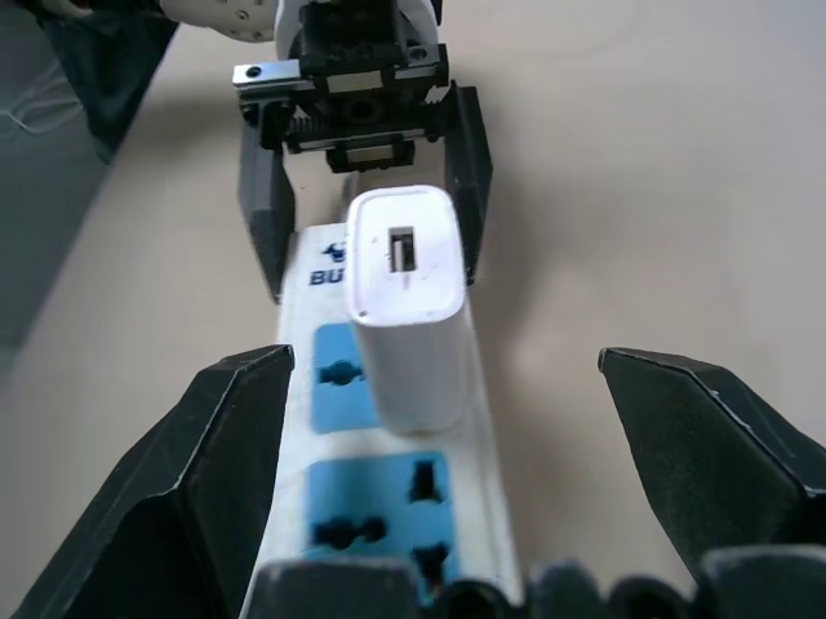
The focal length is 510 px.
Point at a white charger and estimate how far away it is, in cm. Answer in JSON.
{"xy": [405, 295], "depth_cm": 10.0}
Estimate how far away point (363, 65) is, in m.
0.168
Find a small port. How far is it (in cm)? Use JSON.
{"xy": [403, 245], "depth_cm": 11.0}
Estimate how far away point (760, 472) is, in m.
0.062
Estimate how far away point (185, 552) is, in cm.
6.0
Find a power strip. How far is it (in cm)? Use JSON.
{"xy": [363, 490], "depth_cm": 11.4}
